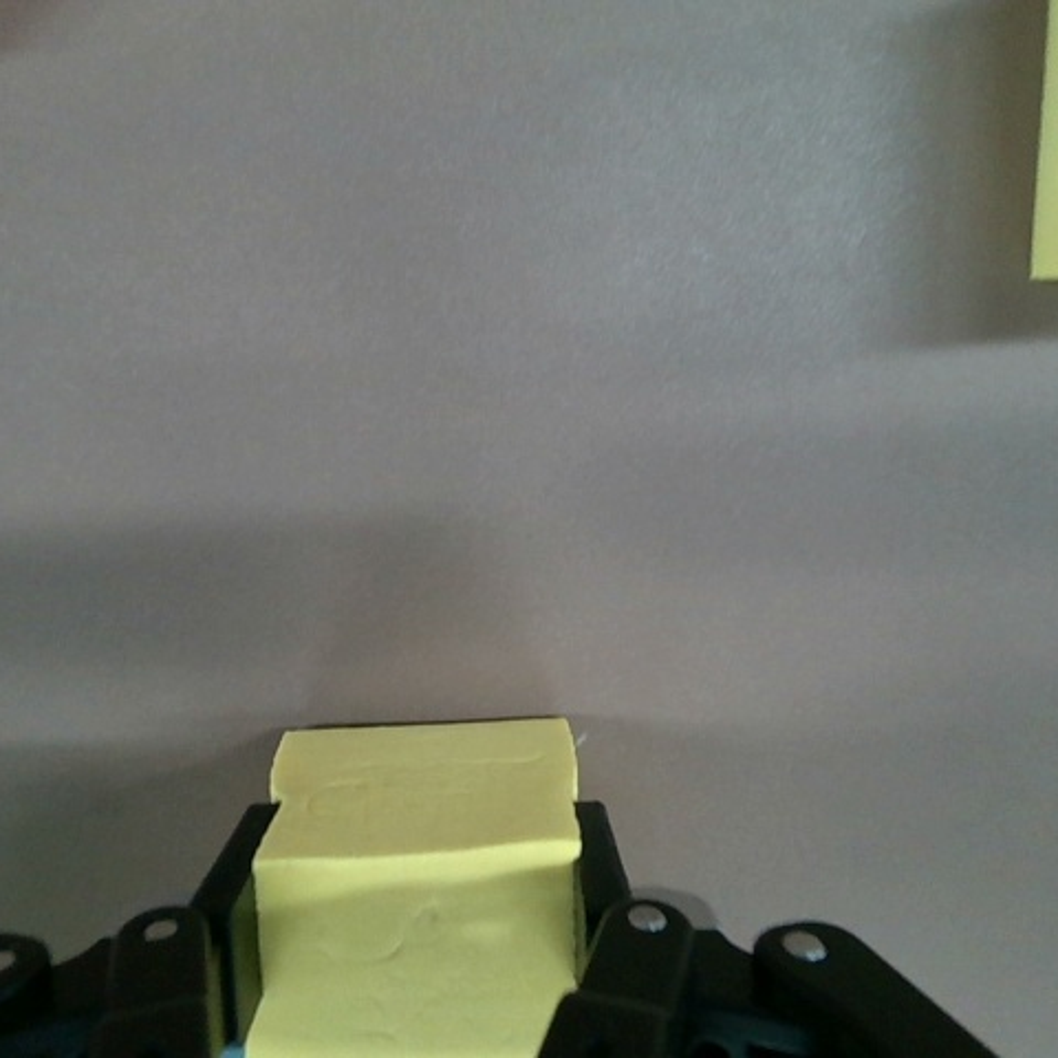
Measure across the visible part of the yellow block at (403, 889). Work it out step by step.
Physical span ~ 4.8 cm
Edges: (256, 889), (574, 889)
Apparent span = 574 - 256 = 318 px
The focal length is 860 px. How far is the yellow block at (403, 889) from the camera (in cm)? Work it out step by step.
Distance = focal length * physical span / apparent span = 860 * 4.8 / 318 = 13.0 cm
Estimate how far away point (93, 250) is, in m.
0.175
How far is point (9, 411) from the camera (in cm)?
18.2
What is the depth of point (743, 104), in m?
0.169
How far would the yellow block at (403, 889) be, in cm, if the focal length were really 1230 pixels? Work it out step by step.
Distance = focal length * physical span / apparent span = 1230 * 4.8 / 318 = 18.6 cm
